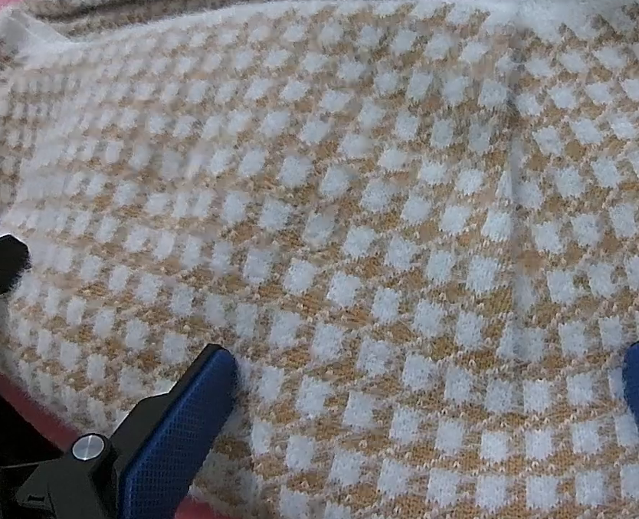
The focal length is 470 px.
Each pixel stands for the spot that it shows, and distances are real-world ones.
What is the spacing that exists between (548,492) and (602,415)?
2.2cm

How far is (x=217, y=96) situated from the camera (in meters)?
0.145

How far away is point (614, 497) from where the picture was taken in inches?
3.12

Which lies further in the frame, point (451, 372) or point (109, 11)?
point (109, 11)

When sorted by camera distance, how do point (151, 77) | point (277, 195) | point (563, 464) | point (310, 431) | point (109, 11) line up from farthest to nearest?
point (109, 11), point (151, 77), point (277, 195), point (310, 431), point (563, 464)

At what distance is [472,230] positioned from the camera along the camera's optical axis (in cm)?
11.5

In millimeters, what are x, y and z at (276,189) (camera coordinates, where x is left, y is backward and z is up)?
(12, -130, 19)

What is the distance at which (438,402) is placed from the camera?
10.1 cm

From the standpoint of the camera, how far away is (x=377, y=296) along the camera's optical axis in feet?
0.376

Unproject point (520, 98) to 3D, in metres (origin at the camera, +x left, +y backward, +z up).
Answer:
(-0.057, -0.122, 0.046)

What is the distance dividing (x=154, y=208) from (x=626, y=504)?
14.8cm

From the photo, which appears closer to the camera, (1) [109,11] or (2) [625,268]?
(2) [625,268]

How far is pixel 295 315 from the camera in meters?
0.118

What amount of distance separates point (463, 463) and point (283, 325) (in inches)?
2.13

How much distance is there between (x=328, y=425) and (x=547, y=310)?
0.193 ft

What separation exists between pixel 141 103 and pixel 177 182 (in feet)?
0.133

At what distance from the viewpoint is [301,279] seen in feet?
0.396

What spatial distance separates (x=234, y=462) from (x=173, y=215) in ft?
0.232

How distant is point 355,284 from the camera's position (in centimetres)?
11.7

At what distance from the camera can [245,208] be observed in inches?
5.13

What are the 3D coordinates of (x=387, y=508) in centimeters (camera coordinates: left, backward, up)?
(-1.3, -9.6, -5.7)

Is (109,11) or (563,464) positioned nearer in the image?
(563,464)

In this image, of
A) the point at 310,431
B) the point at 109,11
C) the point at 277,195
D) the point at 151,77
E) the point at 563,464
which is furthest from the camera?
the point at 109,11
